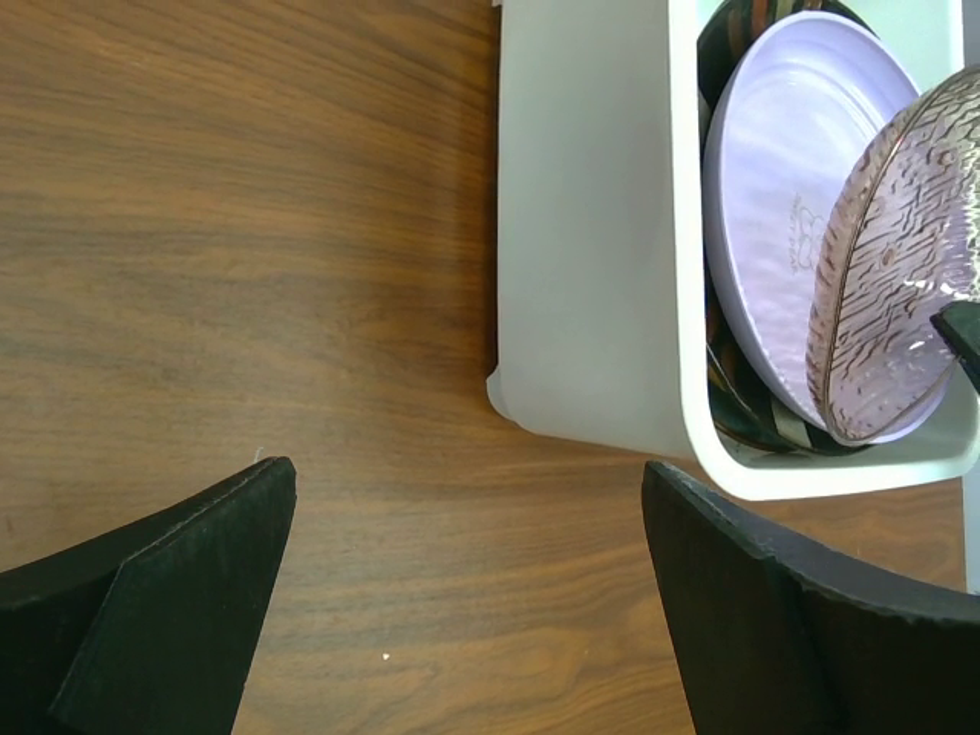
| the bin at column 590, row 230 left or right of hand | Right. |
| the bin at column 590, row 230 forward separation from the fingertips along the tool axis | 137 mm. |
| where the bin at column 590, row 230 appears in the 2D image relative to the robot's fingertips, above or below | Above. |
